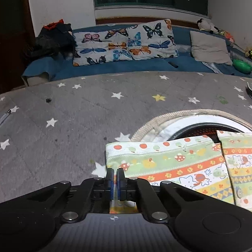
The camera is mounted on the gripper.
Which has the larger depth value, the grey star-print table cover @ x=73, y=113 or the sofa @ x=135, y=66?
The sofa.

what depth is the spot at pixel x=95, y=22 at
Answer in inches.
Approx. 59.7 inches.

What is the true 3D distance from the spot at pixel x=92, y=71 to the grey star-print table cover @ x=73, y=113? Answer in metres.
Approx. 1.101 metres.

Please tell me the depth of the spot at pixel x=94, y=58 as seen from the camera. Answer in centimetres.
Approx. 138.9 centimetres.

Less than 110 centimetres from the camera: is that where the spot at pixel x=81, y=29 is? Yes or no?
No.

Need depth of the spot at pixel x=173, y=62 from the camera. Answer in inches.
Approx. 56.8 inches.

